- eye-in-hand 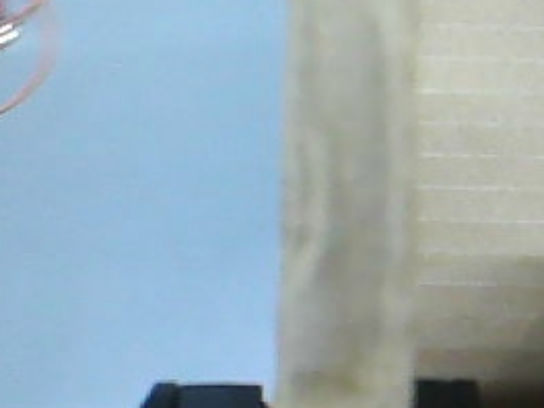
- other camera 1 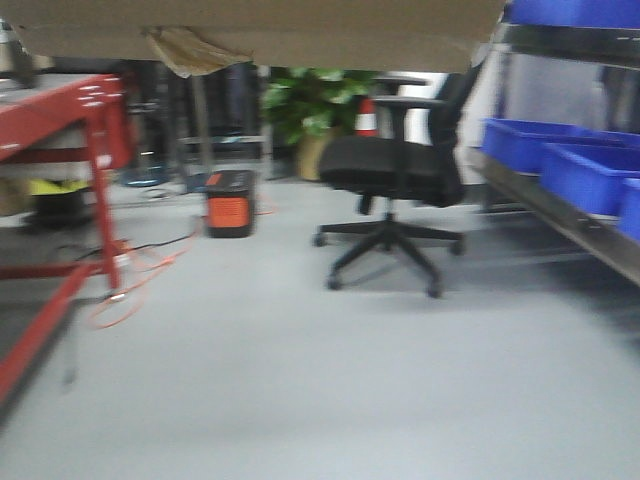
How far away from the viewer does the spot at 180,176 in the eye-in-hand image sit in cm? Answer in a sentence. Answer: The estimated depth of the spot at 180,176 in the eye-in-hand image from the camera is 128.3 centimeters.
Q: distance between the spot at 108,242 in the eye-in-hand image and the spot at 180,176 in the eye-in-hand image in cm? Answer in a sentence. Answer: The estimated distance from the spot at 180,176 in the eye-in-hand image to the spot at 108,242 in the eye-in-hand image is 12.3 centimeters.
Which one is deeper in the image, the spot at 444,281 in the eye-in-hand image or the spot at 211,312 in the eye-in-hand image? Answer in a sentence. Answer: Comparing the spot at 211,312 in the eye-in-hand image with the spot at 444,281 in the eye-in-hand image, the object at greater depth is the spot at 211,312 in the eye-in-hand image.
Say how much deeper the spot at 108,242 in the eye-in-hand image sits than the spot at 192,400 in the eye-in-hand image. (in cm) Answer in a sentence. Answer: Seen from the camera, the spot at 108,242 in the eye-in-hand image lies further off than the spot at 192,400 in the eye-in-hand image by about 113.3 centimeters.
